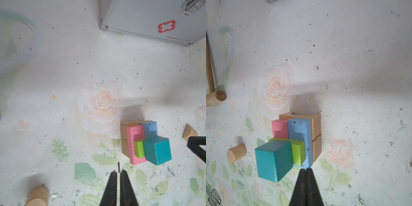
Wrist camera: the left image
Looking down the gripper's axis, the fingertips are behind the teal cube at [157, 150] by 74mm.
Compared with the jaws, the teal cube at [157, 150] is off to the right.
